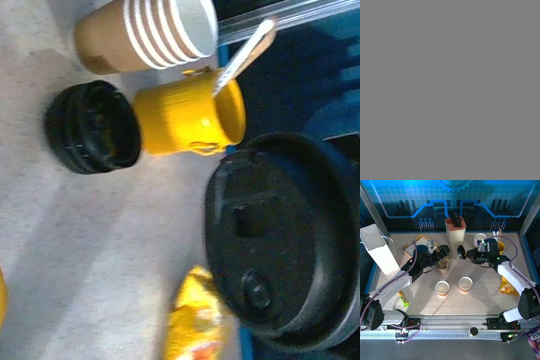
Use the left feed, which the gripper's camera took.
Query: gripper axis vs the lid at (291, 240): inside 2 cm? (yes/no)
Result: no
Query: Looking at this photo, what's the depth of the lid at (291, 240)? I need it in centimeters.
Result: 14.8 cm
